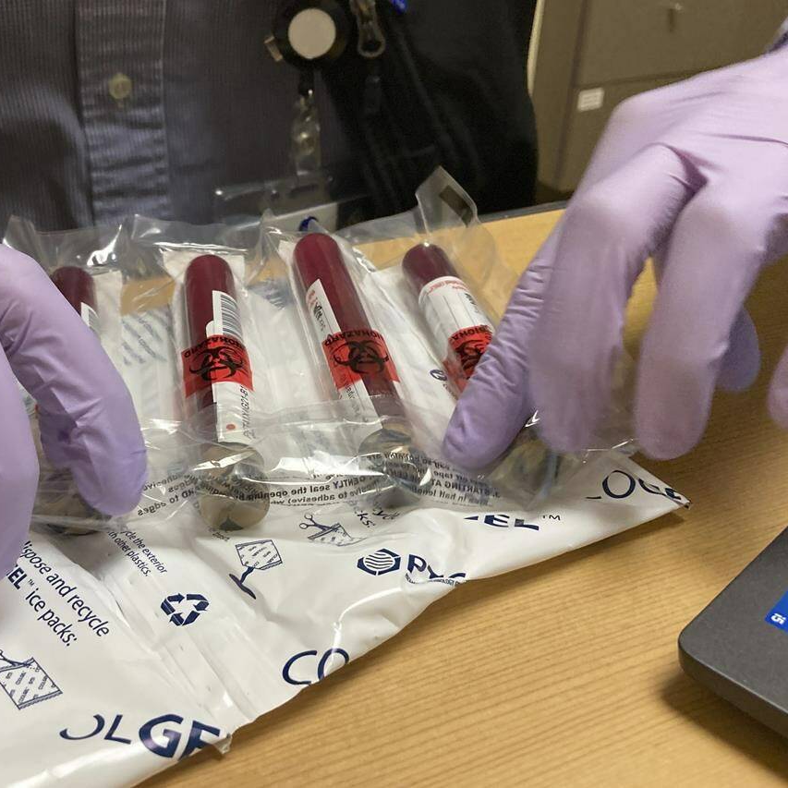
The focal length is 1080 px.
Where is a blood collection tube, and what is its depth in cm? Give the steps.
Pixel: (221, 399)
Edges: (204, 255), (236, 529)
Span in the image = √((236 − 204)² + (529 − 255)²) = 276 px
True span ≈ 9.4 cm
Distance from the camera = focal length × true span ÷ span in the image = 1080 × 9.4 ÷ 276 = 36.8 cm
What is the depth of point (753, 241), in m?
0.31
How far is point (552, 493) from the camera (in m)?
0.35
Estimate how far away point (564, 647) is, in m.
0.32
